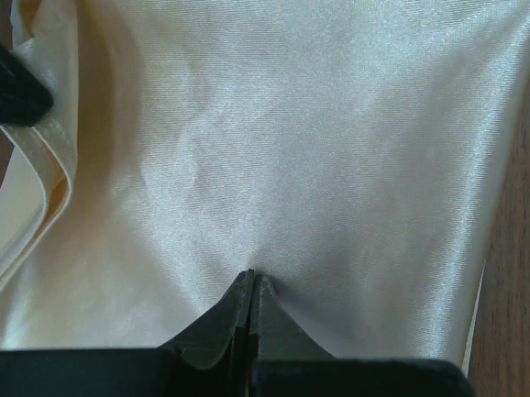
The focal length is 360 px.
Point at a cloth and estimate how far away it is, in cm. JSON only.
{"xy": [312, 144], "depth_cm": 13.5}
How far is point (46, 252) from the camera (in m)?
0.175
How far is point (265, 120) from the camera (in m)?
0.137
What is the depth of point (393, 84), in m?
0.125
